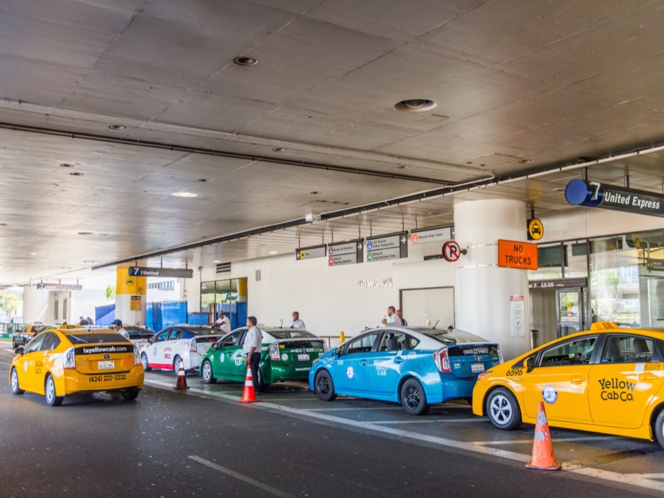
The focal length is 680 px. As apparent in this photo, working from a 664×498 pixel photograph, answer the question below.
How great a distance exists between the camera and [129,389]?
47.2 feet

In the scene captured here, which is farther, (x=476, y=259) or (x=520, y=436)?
(x=476, y=259)

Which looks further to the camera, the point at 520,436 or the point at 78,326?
the point at 78,326

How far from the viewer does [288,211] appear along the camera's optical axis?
64.7ft

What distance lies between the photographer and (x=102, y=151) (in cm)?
1261

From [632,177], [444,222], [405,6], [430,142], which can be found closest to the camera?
[405,6]

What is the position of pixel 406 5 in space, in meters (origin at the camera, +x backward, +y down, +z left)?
(-6.88, -2.47, -0.76)

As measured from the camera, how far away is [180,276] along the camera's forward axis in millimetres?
31483

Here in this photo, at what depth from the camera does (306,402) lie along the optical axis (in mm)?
14169

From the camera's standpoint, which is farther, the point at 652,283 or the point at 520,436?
the point at 652,283

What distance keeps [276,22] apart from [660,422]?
264 inches

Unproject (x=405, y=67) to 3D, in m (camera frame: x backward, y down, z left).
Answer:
(-8.53, -2.28, -0.93)

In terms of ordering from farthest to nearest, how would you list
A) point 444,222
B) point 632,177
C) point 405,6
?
1. point 444,222
2. point 632,177
3. point 405,6

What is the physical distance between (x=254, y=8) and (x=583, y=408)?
678 cm

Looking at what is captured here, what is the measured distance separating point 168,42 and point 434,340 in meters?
7.09

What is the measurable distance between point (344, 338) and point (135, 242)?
29.8 ft

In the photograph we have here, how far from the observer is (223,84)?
9103 mm

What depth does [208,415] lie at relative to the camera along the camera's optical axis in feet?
39.9

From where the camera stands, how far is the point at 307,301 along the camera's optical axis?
30.1 m

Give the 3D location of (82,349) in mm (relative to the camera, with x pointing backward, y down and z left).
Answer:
(-13461, 1993, 4973)

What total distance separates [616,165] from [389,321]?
7.58 meters

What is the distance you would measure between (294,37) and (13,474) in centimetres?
590

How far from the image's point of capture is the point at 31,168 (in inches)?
546
